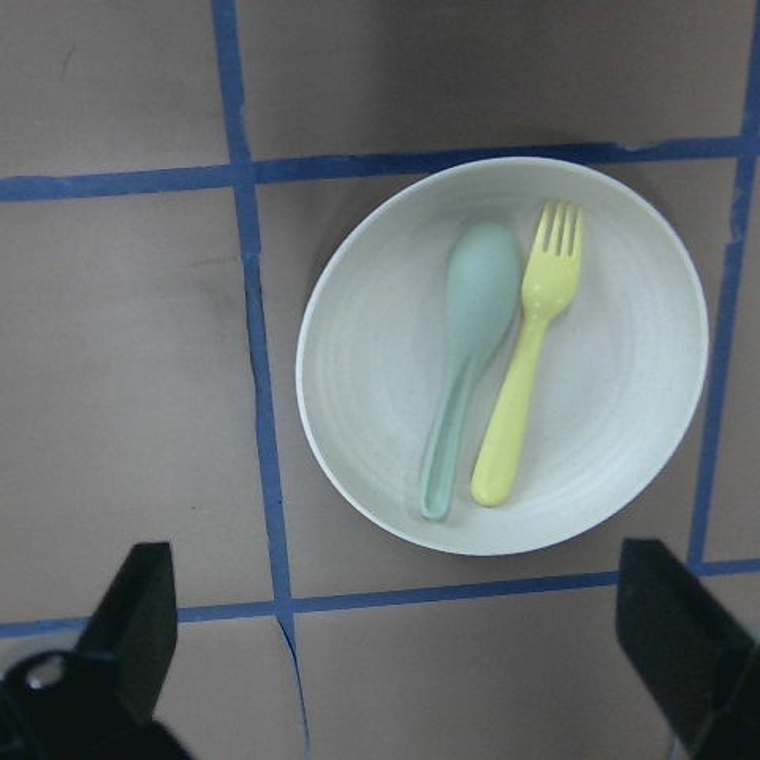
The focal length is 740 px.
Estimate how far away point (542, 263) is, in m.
0.344
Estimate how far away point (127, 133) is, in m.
0.326
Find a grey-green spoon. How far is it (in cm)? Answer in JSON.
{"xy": [485, 265], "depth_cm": 35.0}
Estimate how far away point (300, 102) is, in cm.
32.7
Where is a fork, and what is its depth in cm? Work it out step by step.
Pixel: (556, 254)
Endpoints: (492, 505), (570, 204)
Size in the image = √((570 − 492)² + (505 − 204)²) = 311 px
True size ≈ 15.6 cm
Distance from the camera = focal length × true size / size in the image = 740 × 15.6 / 311 = 37.1 cm
